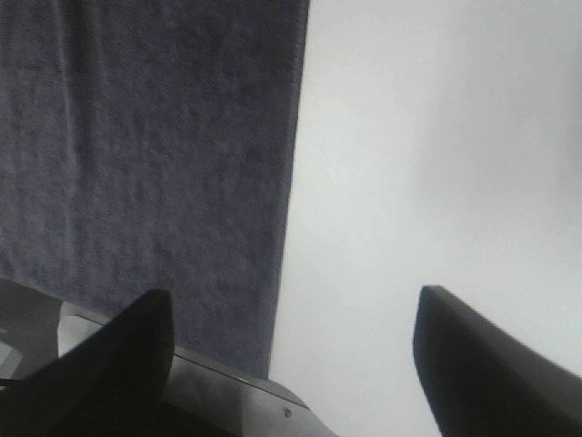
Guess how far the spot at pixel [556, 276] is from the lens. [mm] Roughly 251mm.
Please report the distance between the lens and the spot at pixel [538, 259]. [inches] The spot at pixel [538, 259] sits about 9.9in away.
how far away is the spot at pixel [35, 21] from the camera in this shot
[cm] It's about 32.4cm away.
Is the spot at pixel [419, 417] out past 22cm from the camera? yes
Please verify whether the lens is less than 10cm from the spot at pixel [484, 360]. yes
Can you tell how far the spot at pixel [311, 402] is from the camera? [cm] Somewhere near 33.3cm.
